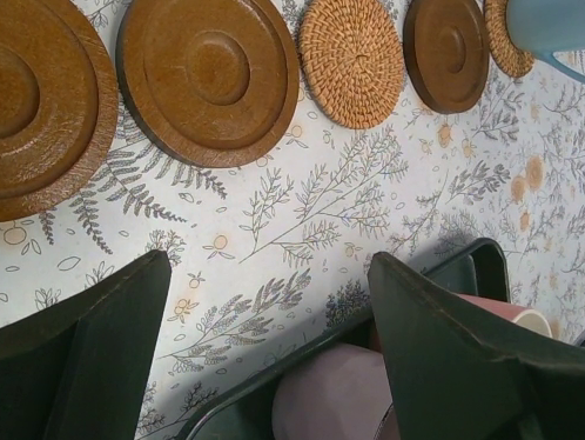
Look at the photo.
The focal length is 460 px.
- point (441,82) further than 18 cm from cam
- Yes.
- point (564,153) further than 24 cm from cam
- Yes.
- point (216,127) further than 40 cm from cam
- No.
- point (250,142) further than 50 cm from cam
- No.
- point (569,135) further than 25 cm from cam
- Yes.
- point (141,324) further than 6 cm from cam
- Yes.
